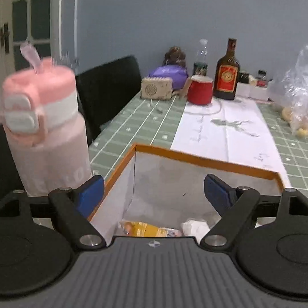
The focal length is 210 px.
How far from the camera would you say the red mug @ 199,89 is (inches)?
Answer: Estimated at 28.2 in.
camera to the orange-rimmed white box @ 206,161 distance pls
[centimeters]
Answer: I'd say 27.6 cm.
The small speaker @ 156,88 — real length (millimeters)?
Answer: It comes to about 111 mm.
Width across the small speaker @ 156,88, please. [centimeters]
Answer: Something like 7.8 cm.
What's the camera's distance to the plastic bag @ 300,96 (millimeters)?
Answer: It's roughly 573 mm from the lens.
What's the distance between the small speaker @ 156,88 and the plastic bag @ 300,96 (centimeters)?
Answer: Roughly 50.8 cm.
